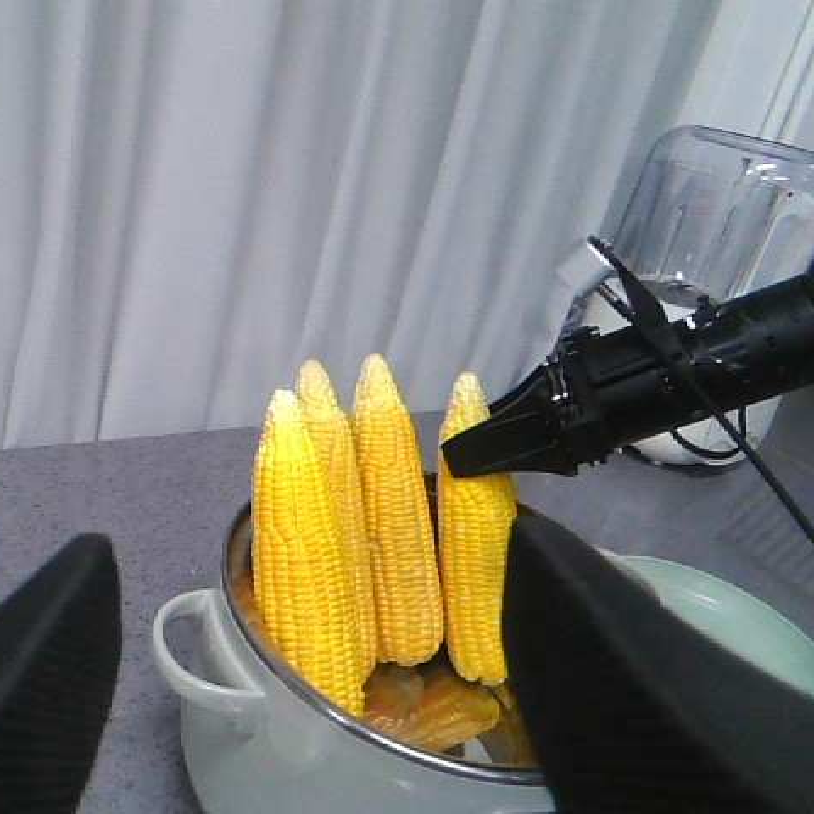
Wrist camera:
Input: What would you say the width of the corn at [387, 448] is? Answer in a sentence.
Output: Width-wise, the corn at [387, 448] comes in at 0.037 m.
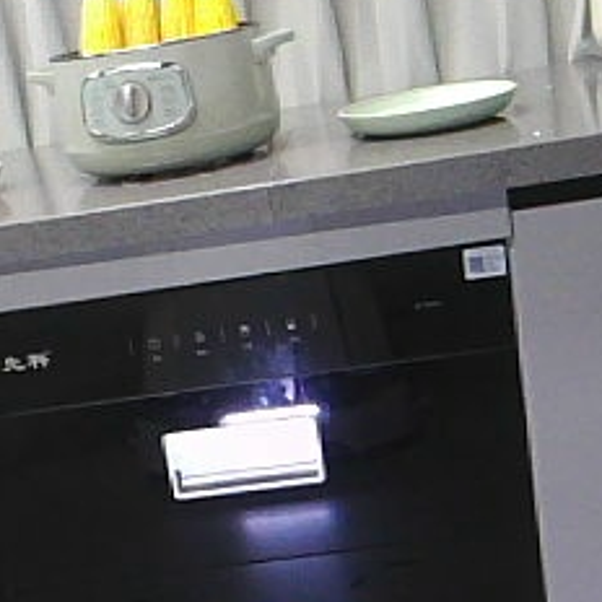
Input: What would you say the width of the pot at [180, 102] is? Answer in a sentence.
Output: Width-wise, the pot at [180, 102] comes in at 0.124 m.
